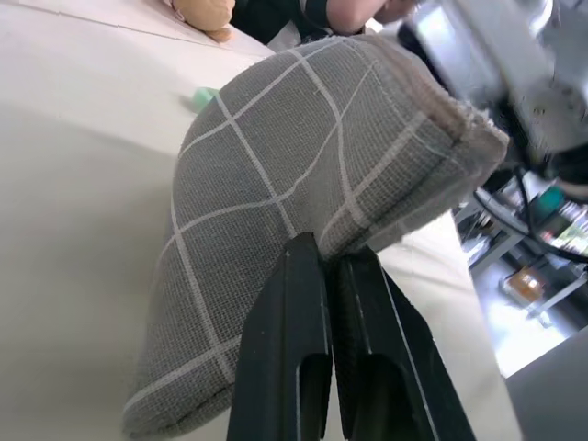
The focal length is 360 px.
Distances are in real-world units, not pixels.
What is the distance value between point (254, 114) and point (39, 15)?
0.20 m

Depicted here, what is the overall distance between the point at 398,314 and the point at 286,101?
0.295ft

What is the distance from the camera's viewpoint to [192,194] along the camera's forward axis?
0.12 metres

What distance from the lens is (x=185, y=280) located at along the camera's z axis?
10.3cm

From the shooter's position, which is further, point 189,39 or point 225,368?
point 189,39

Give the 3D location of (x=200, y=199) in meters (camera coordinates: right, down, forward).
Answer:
(-0.029, -0.008, 0.121)

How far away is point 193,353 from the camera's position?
0.09 m

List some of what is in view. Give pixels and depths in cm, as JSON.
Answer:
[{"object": "grey plaid pouch", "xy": [303, 175], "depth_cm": 11.3}]

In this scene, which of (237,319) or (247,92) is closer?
(237,319)

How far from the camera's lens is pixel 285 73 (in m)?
0.13

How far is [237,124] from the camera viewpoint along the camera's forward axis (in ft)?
0.44

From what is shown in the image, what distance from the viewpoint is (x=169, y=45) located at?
0.33m

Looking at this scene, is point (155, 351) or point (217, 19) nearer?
point (155, 351)

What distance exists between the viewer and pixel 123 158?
6.76 inches

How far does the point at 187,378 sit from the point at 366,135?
6.9cm

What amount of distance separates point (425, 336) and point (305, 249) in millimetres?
28

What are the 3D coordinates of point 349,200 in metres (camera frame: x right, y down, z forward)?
(0.012, -0.004, 0.073)

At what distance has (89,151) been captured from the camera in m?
0.16
